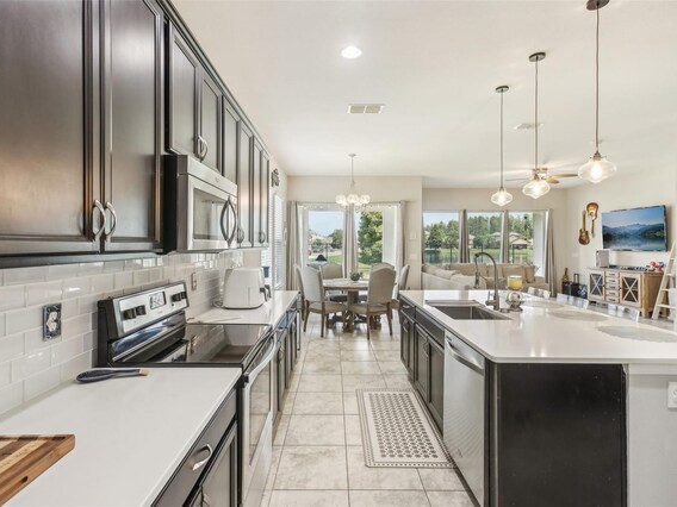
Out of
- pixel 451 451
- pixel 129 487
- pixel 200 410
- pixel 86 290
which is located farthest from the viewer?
pixel 451 451

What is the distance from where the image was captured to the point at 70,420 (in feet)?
3.26

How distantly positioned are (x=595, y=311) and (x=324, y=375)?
7.91 feet

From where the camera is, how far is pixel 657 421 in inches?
62.3

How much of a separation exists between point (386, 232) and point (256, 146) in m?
4.99

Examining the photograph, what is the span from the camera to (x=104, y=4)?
104 centimetres

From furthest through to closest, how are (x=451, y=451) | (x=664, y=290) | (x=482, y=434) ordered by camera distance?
(x=664, y=290), (x=451, y=451), (x=482, y=434)

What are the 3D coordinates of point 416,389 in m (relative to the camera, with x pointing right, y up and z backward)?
(0.68, -1.20, -3.23)

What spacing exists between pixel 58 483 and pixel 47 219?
56cm

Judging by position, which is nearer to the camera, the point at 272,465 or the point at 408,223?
the point at 272,465

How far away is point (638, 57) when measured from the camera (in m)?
2.80

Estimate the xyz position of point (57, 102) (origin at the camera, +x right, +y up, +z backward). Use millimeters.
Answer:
(-662, 356, -860)

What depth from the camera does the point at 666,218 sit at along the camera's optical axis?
6.71 m

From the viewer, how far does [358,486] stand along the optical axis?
205 centimetres

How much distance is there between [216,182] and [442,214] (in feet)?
25.8

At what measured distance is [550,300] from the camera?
3.11 meters

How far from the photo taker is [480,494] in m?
1.70

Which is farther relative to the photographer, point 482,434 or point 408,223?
point 408,223

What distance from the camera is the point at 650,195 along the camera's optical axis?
279 inches

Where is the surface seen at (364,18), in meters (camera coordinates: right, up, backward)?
(0.16, 1.46, -2.29)

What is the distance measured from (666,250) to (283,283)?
7.06 meters

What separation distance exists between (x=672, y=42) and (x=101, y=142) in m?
3.61

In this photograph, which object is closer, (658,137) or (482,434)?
(482,434)
